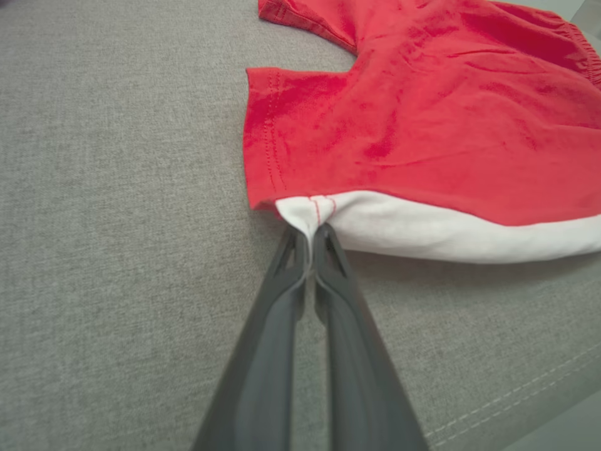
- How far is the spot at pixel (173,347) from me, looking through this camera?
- 10.9 centimetres
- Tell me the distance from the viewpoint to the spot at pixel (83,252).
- 11.6 centimetres
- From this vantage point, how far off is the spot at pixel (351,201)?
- 10.7 centimetres
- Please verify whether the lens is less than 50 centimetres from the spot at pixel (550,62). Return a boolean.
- True
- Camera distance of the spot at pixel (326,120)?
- 15.9 centimetres
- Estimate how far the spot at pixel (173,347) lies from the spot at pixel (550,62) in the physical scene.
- 31.1 centimetres
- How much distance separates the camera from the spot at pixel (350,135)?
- 15.9 centimetres
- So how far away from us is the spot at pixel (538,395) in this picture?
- 14.0 centimetres
